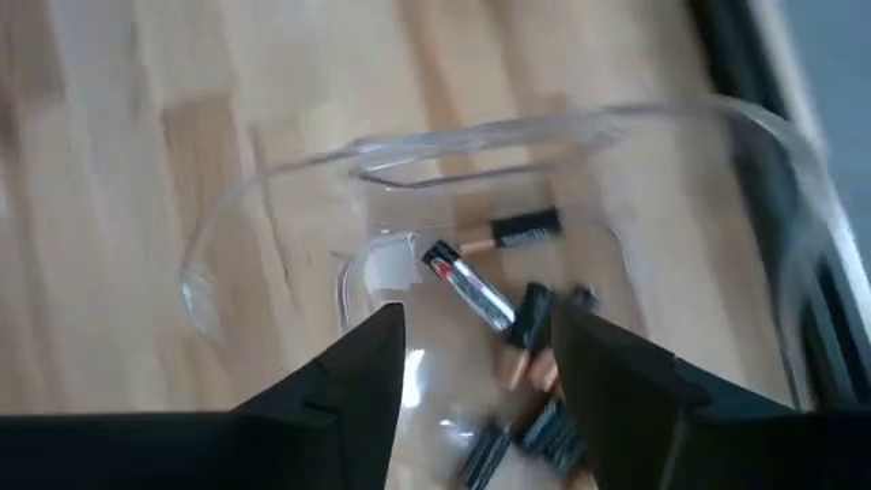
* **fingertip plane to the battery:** 102mm
